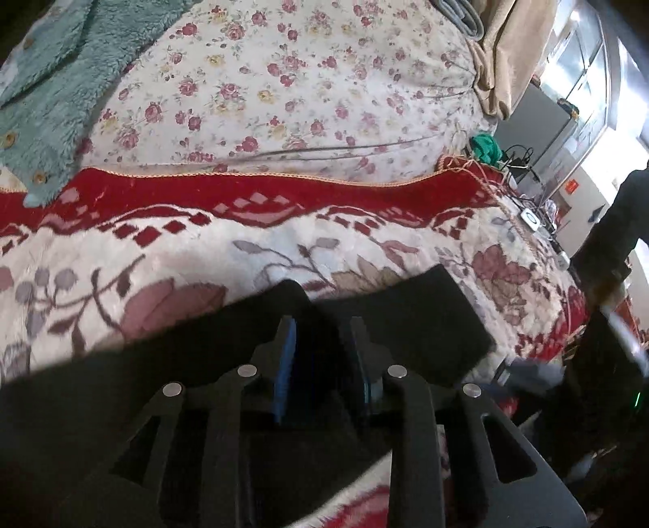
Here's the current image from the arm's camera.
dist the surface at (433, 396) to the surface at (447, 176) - 56.8 centimeters
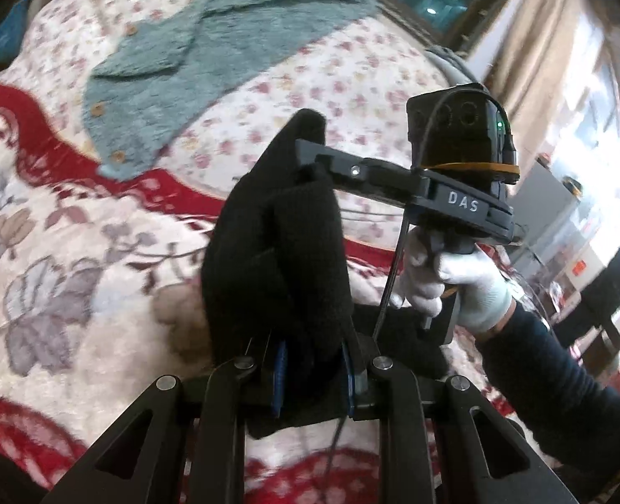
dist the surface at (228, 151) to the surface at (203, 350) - 36.0 centimeters
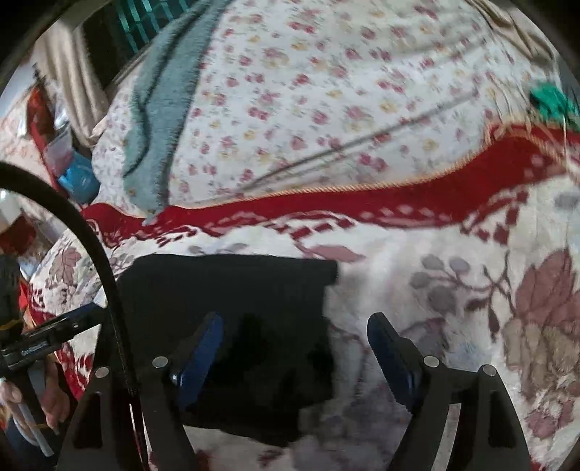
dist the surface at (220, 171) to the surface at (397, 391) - 47.2 centimeters
